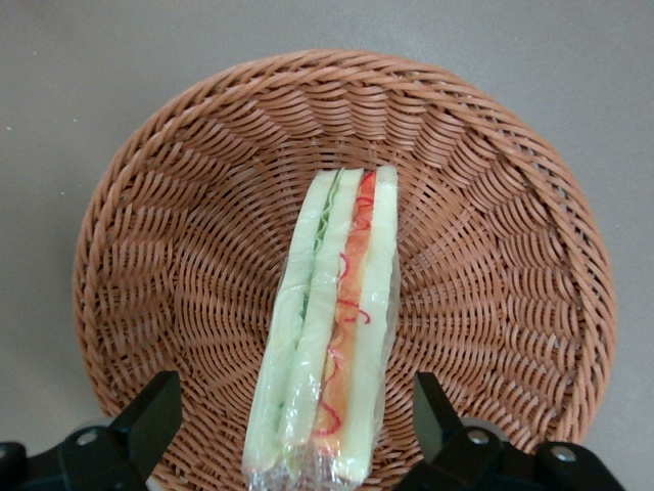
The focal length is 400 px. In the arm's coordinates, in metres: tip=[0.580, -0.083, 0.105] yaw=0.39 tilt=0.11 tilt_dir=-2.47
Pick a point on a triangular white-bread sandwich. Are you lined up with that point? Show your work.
Triangular white-bread sandwich: pixel (327, 327)
Where the gripper would land: (300, 377)
Gap right in the image: about 0.011 m
Gap up in the image: about 0.019 m
Image right, in the arm's axes = (cos(yaw), sin(yaw)) = (cos(0.39), sin(0.39)) = (0.925, 0.380)
Image up, in the arm's axes = (-sin(yaw), cos(yaw)) = (-0.380, 0.925)
Move = gap right * image right + gap up * image up = 0.011 * (0.925, 0.380) + 0.019 * (-0.380, 0.925) = (0.003, 0.022) m
Target = tip + move = (0.580, -0.083) + (0.003, 0.022) = (0.583, -0.061) m
Distance to move = sqrt(0.003^2 + 0.022^2) = 0.022 m
Lined up (within 0.02 m)? 0.022 >= 0.02, so no
